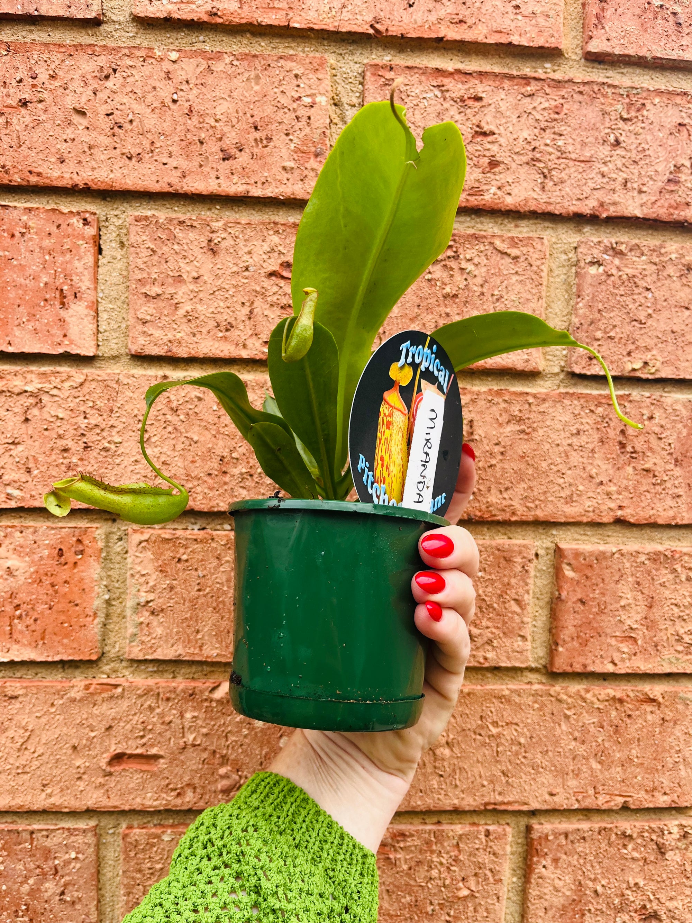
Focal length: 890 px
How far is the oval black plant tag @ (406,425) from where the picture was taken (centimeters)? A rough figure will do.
40 centimeters
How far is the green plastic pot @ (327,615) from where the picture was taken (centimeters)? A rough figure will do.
38 centimeters
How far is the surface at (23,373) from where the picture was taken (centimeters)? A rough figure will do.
50 centimeters
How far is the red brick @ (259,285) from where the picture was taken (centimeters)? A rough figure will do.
51 centimeters
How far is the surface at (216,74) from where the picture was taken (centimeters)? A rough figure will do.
50 centimeters
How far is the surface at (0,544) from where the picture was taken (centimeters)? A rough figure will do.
50 centimeters
